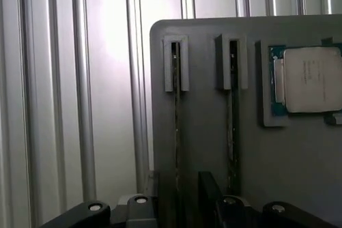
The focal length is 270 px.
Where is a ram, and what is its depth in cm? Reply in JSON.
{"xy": [177, 116], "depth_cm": 17.9}
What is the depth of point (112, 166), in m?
0.194
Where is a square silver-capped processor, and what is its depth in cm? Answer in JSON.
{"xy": [312, 81], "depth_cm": 17.2}
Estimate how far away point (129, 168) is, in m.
0.193
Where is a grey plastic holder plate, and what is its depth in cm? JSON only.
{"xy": [309, 183], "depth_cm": 18.5}
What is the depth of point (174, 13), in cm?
19.4
